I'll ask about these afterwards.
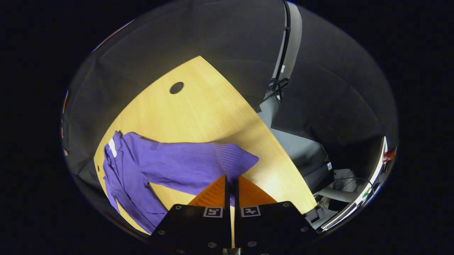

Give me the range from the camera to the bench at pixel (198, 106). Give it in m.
About 0.284 m from the camera.
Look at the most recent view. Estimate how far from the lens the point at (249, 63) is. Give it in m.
The point at (249, 63) sits about 0.445 m away.
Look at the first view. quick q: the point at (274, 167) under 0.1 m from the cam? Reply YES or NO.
NO.
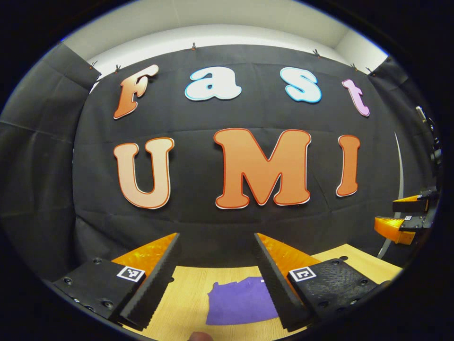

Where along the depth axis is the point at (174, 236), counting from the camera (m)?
Roughly 0.129 m.
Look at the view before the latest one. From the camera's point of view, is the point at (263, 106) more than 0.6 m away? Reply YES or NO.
YES.
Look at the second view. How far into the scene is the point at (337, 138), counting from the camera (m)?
Approximately 0.536 m.
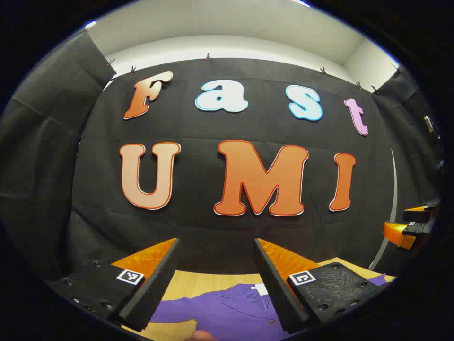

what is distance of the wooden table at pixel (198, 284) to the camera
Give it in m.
Maybe 0.488 m.
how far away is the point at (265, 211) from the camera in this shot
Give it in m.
Its depth is about 0.571 m.
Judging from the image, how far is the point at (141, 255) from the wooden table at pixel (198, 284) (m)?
0.637 m or so.
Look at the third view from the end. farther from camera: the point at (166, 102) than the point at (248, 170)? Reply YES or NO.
YES.
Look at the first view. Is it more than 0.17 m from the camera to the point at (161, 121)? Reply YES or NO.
YES.
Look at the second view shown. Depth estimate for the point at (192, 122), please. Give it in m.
That's 0.554 m.
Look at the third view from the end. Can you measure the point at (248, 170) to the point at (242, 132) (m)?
approx 0.093 m
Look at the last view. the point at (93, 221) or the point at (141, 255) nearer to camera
The point at (141, 255), it seems.
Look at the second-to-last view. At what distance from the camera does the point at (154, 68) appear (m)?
Depth: 0.574 m.
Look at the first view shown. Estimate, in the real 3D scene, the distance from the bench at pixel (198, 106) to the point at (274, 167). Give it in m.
0.243 m
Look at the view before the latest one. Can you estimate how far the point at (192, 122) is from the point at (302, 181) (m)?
~0.498 m
